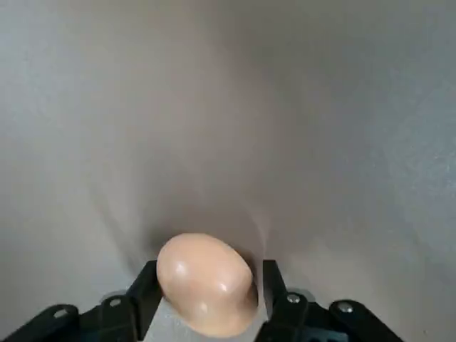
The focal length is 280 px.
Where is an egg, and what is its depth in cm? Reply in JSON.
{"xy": [206, 281], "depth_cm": 13.2}
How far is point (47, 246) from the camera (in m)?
0.17
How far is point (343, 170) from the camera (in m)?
0.17
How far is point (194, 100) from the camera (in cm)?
16.9
